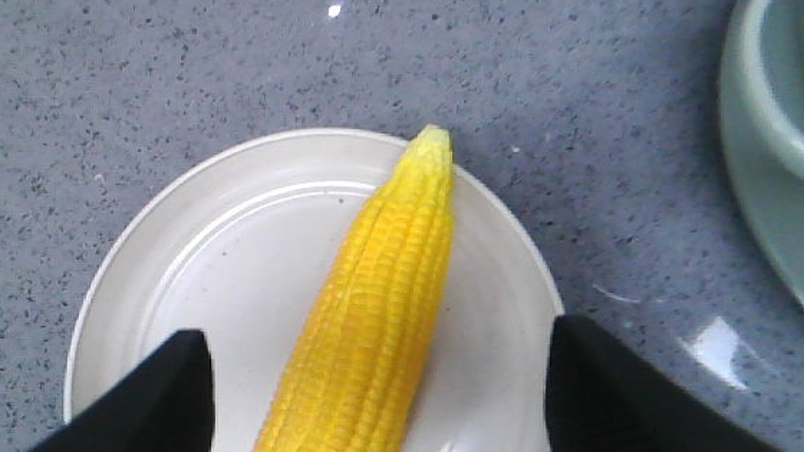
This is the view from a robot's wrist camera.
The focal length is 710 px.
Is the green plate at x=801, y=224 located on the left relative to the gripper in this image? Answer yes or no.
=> No
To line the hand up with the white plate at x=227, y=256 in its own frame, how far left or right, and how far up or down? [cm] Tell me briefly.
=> Move 6.1 cm to the left and 6.3 cm down.
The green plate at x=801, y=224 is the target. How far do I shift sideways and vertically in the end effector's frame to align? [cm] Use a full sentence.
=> Move the gripper 14.1 cm to the right and 2.5 cm down.
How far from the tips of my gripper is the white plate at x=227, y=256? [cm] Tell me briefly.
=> About 18.8 cm from the white plate at x=227, y=256.
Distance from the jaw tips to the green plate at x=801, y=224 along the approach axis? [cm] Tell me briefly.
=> Approx. 11.1 cm.
